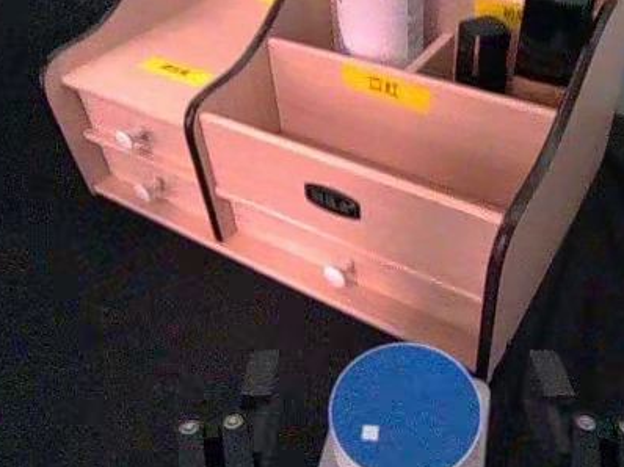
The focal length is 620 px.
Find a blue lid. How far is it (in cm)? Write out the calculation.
Pixel: (405, 405)
Edges: (330, 412), (478, 412)
Size in pixels = 478 - 330 = 148 px
True size ≈ 4.9 cm
Distance = focal length * true size / size in pixels = 620 * 4.9 / 148 = 20.5 cm
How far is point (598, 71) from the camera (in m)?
0.28
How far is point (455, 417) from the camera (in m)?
0.20
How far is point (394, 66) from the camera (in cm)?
31.7
